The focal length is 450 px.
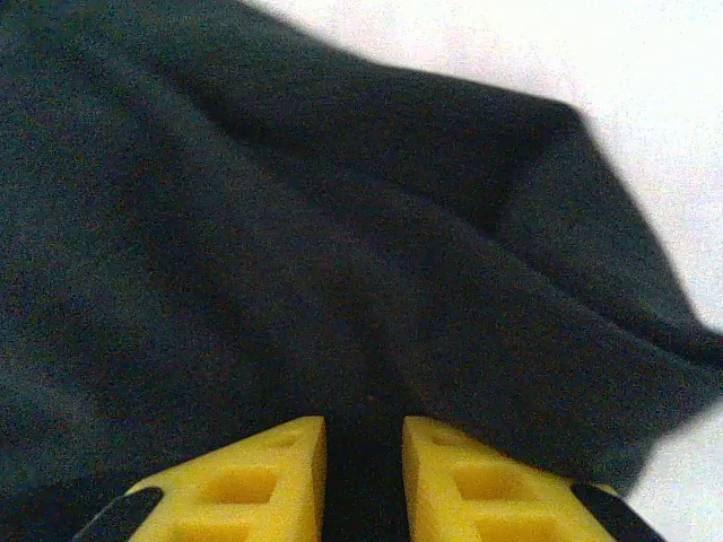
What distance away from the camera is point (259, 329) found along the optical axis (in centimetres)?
10.0

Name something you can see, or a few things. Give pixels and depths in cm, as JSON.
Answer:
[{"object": "shirt", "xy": [284, 226], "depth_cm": 9.6}]

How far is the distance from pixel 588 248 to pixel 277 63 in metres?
0.07

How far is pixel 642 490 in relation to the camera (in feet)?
0.32

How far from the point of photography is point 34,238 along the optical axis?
101mm

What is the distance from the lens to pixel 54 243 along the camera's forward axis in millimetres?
101

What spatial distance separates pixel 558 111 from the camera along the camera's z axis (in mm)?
85

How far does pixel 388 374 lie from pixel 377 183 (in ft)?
0.13

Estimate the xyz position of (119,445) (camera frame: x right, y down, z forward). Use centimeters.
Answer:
(-5.4, 4.0, 10.1)

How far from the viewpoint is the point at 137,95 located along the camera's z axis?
9.9cm

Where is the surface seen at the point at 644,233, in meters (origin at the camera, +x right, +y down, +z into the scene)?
(0.056, -0.008, 0.085)

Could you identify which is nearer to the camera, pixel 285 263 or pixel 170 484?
pixel 170 484

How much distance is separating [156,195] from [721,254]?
0.376 feet

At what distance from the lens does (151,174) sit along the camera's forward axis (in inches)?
3.98

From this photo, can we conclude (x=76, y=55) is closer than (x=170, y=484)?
No

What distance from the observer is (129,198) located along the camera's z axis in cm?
10.1

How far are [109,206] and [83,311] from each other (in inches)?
0.98

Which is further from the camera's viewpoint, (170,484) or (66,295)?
(66,295)
